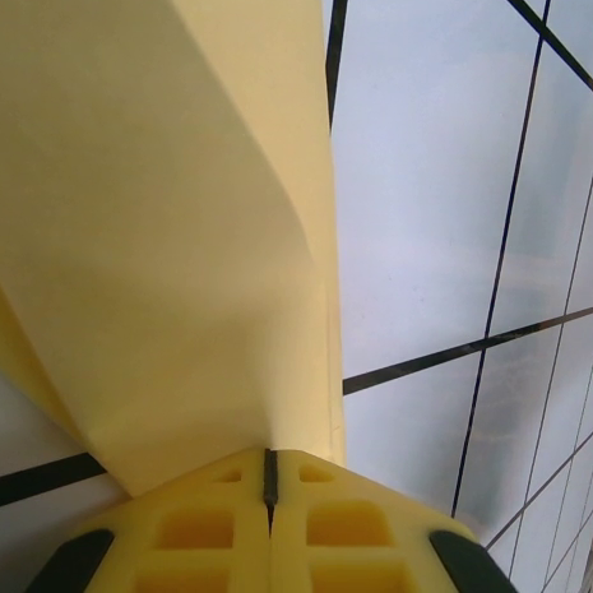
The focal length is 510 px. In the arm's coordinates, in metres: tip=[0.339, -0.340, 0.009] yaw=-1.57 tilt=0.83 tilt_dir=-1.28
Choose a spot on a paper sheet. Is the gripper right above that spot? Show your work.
Paper sheet: pixel (152, 236)
Spot straight below the gripper: (260, 467)
Offset right in the picture ≈ -0.021 m
Offset up in the picture ≈ 0.046 m
Picture right, in the arm's axes = (cos(yaw), sin(yaw)) = (cos(-1.57), sin(-1.57)) = (0.001, -1.000)
Picture up, in the arm's axes = (-sin(yaw), cos(yaw)) = (1.000, 0.001)
Move = offset right · picture right + offset up · picture up = -0.021 · (0.001, -1.000) + 0.046 · (1.000, 0.001) = (0.046, 0.021) m
New position = tip + move = (0.339, -0.340) + (0.046, 0.021) = (0.385, -0.319) m
Length of the move = √(0.046² + 0.021²) = 0.051 m
Lined up (within 0.02 m)? 0.051 ≥ 0.02, so no
